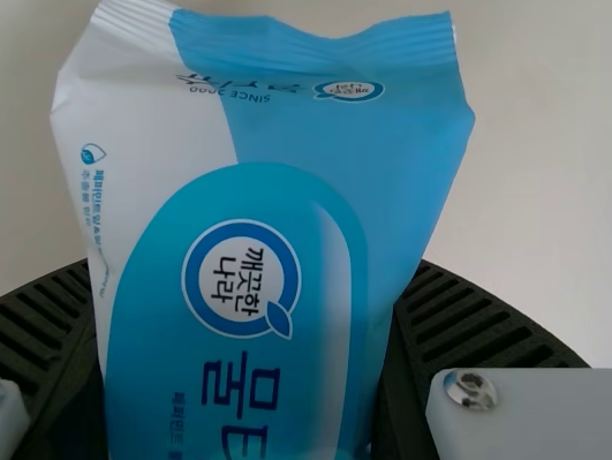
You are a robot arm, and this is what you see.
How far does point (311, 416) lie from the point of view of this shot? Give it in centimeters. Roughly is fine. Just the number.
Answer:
8
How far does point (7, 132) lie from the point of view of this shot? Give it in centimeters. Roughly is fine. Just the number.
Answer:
14
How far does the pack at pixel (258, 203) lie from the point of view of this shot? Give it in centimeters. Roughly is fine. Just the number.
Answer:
8
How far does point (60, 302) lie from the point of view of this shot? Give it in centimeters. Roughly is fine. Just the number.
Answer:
9
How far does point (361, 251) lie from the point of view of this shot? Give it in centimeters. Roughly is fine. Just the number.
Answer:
8
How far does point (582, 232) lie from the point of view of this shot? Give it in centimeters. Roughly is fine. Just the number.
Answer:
20
